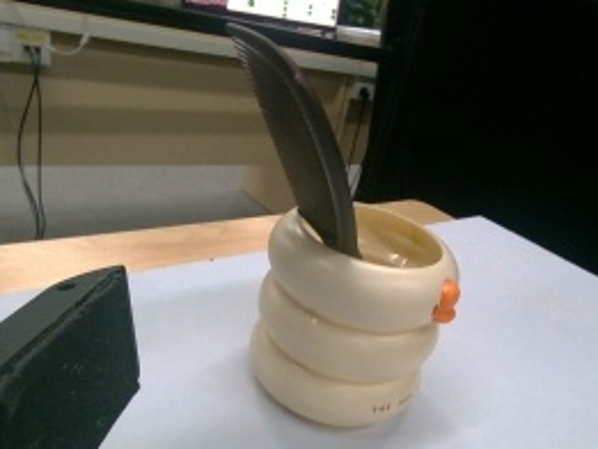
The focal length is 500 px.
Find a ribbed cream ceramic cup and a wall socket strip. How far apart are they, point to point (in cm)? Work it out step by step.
Ribbed cream ceramic cup: at (353, 312), depth: about 23.3 cm
Wall socket strip: at (5, 35), depth: about 117.5 cm
Gap in the image plane: about 97.7 cm
Depth gap = 117.5 - 23.3 = 94.2 cm
Distance = sqrt(gap in the image plane^2 + depth gap^2) = sqrt(97.7^2 + 94.2^2) = 135.7 cm
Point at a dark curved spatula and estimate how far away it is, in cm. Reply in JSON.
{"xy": [312, 161], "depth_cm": 19.5}
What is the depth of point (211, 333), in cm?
32.1
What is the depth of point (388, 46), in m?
1.459
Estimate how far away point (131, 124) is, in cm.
146.3
